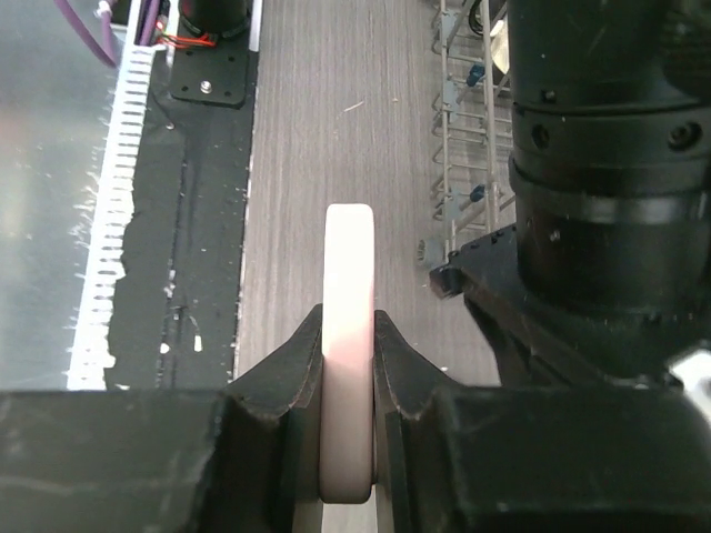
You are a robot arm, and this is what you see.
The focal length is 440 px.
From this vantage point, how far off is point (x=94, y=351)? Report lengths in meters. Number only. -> 0.354
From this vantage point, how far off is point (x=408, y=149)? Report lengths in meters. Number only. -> 0.453
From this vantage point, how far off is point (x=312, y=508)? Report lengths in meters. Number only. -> 0.085
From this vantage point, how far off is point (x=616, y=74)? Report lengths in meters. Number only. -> 0.087
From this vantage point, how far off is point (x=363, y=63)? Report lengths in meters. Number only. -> 0.467
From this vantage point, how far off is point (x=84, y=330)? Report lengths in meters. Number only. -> 0.357
